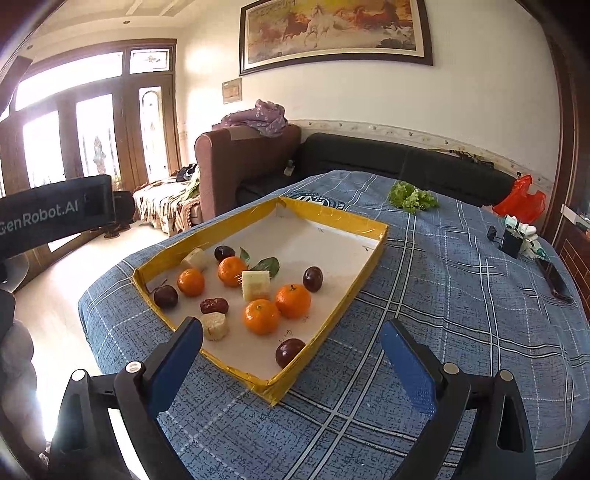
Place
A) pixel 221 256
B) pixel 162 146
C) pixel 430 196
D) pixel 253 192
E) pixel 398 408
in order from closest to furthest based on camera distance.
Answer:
pixel 398 408 → pixel 221 256 → pixel 430 196 → pixel 253 192 → pixel 162 146

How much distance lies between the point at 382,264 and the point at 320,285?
0.12 meters

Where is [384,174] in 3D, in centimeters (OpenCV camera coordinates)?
(65.6, -56.8, 144.2)

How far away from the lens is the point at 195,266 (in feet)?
0.91

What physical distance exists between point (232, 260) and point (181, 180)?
2432 millimetres

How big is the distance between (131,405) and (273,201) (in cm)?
42.2

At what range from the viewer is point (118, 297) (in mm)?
233

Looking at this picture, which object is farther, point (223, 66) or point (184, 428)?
point (223, 66)

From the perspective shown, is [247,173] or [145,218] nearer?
[247,173]

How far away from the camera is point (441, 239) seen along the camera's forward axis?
0.37 metres

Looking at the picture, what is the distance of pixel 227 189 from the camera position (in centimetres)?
143.6

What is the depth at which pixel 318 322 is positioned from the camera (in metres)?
0.23

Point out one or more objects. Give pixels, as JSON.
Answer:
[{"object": "yellow-rimmed tray", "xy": [372, 254]}]

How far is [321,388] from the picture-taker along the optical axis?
0.17 metres

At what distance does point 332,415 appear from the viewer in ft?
0.48

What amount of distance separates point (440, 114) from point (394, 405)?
1877 mm

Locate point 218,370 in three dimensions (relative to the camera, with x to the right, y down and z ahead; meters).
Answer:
(-0.066, 0.104, 0.178)

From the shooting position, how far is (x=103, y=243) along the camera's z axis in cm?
194.6
